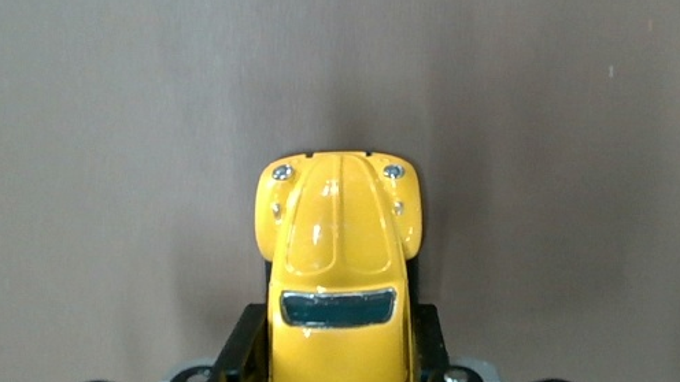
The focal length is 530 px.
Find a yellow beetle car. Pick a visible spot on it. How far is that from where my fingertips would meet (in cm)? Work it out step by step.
Where the fingertips would meet: pixel (339, 332), depth ≈ 16.4 cm
Yellow beetle car: pixel (336, 211), depth ≈ 14.1 cm
Forward = object depth − fingertip depth = 14.1 − 16.4 = -2.3 cm
Right of the fingertips ≈ 0.1 cm
Down from the fingertips ≈ -4.1 cm
Total distance = √(forward² + right² + down²) = √((-2.3)² + 0.1² + (-4.1)²) = 4.7 cm
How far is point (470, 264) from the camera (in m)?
0.166
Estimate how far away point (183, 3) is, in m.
0.159
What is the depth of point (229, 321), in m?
0.166
